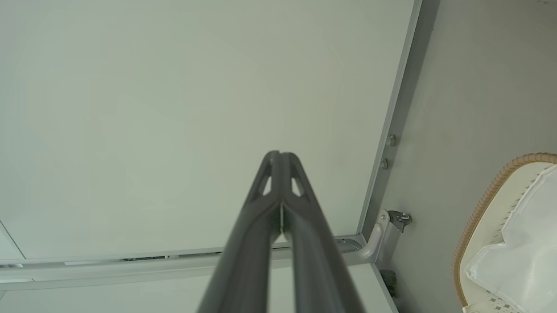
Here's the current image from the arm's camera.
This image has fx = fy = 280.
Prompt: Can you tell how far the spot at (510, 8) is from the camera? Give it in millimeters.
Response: 466 millimeters

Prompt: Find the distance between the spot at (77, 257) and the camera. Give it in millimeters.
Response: 891 millimeters

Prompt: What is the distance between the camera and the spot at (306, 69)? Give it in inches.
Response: 26.3 inches

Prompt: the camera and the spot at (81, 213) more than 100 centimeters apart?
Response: No

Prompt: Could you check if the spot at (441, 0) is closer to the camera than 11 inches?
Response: No

